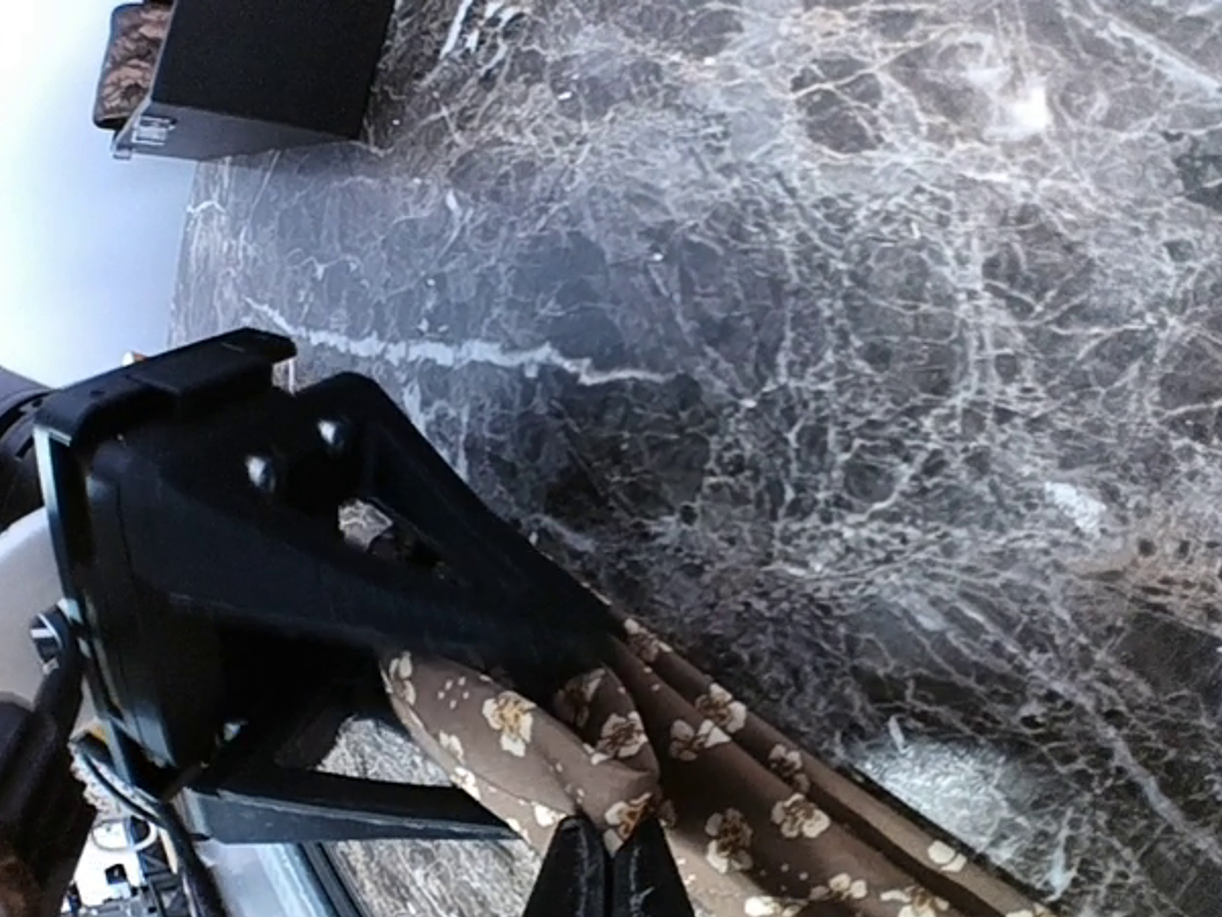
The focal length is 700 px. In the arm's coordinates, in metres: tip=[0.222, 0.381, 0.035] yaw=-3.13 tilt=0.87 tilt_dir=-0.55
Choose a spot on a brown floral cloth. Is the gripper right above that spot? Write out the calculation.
Brown floral cloth: pixel (834, 885)
Spot straight below the gripper: (717, 787)
Offset right in the image ≈ 0.029 m
Offset up in the image ≈ -0.002 m
Image right, in the arm's axes = (cos(yaw), sin(yaw)) = (cos(-3.13), sin(-3.13)) = (-1.000, -0.012)
Image up, in the arm's axes = (-sin(yaw), cos(yaw)) = (0.012, -1.000)
Move = offset right * image right + offset up * image up = 0.029 * (-1.000, -0.012) + (-0.002) * (0.012, -1.000) = (-0.029, 0.002) m
Target = tip + move = (0.222, 0.381) + (-0.029, 0.002) = (0.193, 0.383) m
Length of the move = sqrt((-0.029)^2 + 0.002^2) = 0.029 m
Lined up (within 0.02 m)? 0.029 >= 0.02, so no
